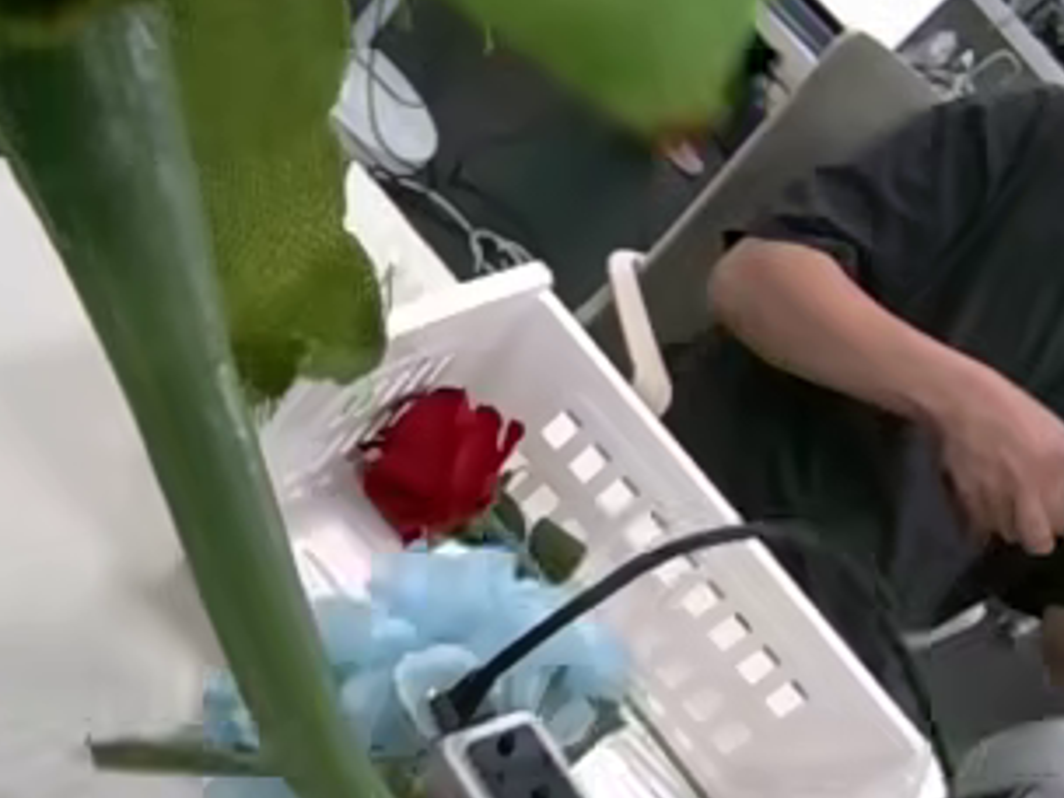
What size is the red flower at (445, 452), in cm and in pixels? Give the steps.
Actual size ≈ 8.1 cm
Edge pixels: (386, 524), (485, 406)
Size in the image = √((485 - 386)² + (524 - 406)²) = 154 px
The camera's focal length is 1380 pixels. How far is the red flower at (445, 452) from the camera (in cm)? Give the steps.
Depth = focal length · actual size / size in the image = 1380 · 8.1 / 154 = 72.6 cm
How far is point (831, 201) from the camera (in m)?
1.04
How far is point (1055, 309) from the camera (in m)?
0.99
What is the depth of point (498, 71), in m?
3.35
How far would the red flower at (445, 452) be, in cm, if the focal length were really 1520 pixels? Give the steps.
Depth = focal length · actual size / size in the image = 1520 · 8.1 / 154 = 79.9 cm
